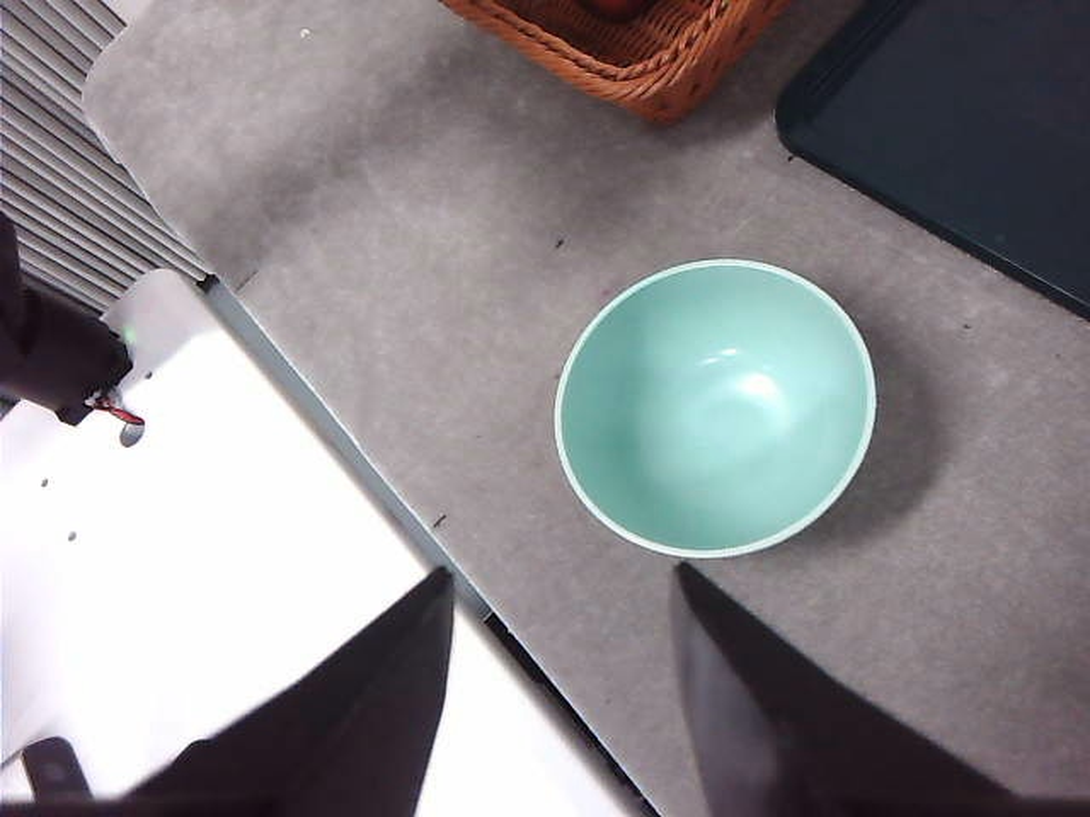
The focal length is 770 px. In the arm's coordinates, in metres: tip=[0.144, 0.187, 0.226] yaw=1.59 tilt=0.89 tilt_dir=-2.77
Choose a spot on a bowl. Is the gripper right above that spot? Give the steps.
Bowl: at (717, 390)
Going straight down, the gripper lands at: (768, 700)
Error right in the image ≈ -0.007 m
Error up in the image ≈ 0.130 m
Image right, in the arm's axes = (cos(yaw), sin(yaw)) = (cos(1.59), sin(1.59)) = (-0.019, 1.000)
Image up, in the arm's axes = (-sin(yaw), cos(yaw)) = (-1.000, -0.019)
Move = error right · image right + error up · image up = -0.007 · (-0.019, 1.000) + 0.130 · (-1.000, -0.019) = (-0.130, -0.009) m
Target = tip + move = (0.144, 0.187) + (-0.130, -0.009) = (0.014, 0.178) m
Length of the move = √((-0.130)² + (-0.009)²) = 0.130 m
Lined up (within 0.02 m)? 0.130 ≥ 0.02, so no
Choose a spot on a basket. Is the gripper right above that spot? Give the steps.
Basket: at (656, 63)
Going straight down, the gripper lands at: (768, 700)
Error right in the image ≈ -0.009 m
Error up in the image ≈ 0.262 m
Image right, in the arm's axes = (cos(yaw), sin(yaw)) = (cos(1.59), sin(1.59)) = (-0.019, 1.000)
Image up, in the arm's axes = (-sin(yaw), cos(yaw)) = (-1.000, -0.019)
Move = error right · image right + error up · image up = -0.009 · (-0.019, 1.000) + 0.262 · (-1.000, -0.019) = (-0.262, -0.014) m
Target = tip + move = (0.144, 0.187) + (-0.262, -0.014) = (-0.118, 0.173) m
Length of the move = √((-0.262)² + (-0.014)²) = 0.262 m
Lined up (within 0.02 m)? 0.262 ≥ 0.02, so no
